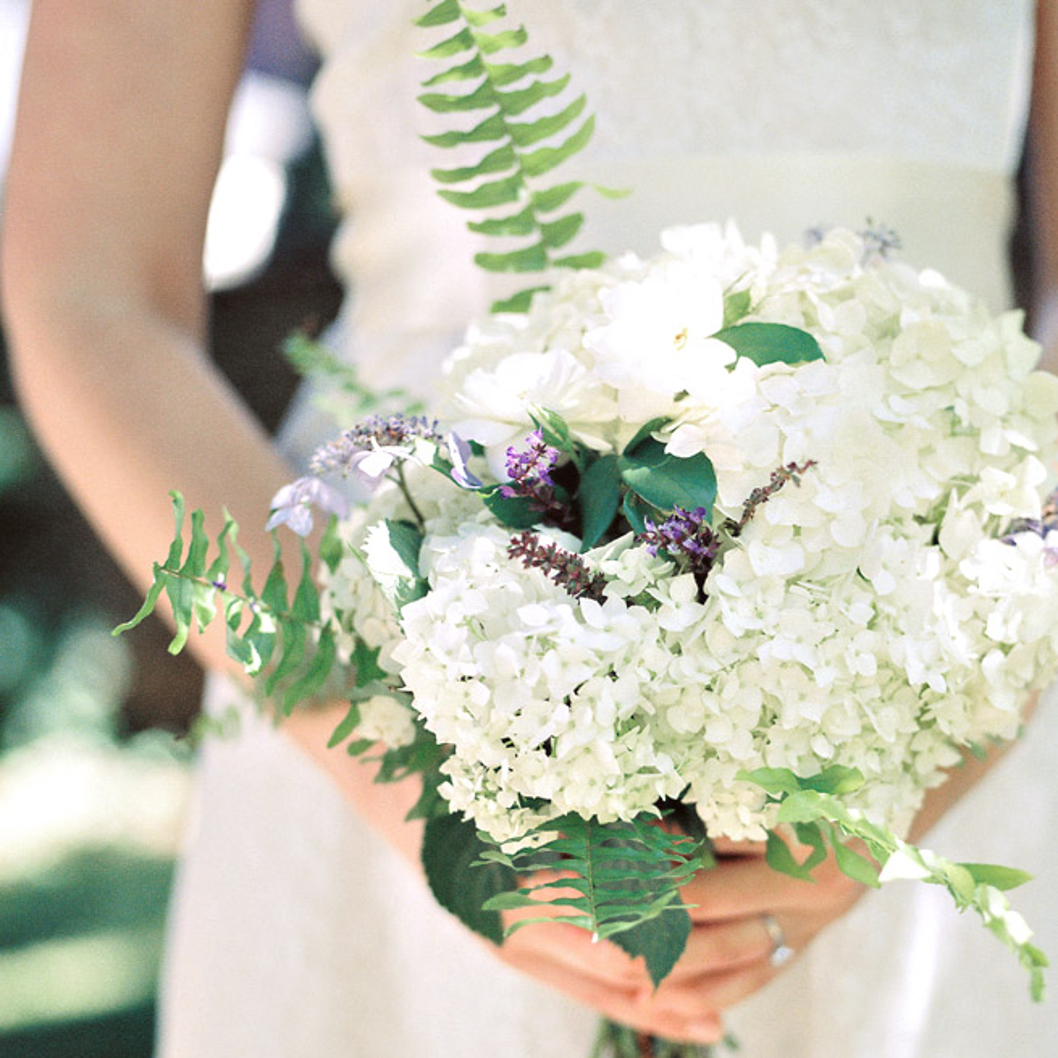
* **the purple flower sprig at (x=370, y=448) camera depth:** 79cm
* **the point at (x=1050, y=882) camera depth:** 112cm
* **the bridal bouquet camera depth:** 77cm
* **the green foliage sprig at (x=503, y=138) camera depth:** 92cm
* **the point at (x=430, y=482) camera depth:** 82cm
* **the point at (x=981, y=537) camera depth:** 80cm
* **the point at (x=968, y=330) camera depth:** 81cm
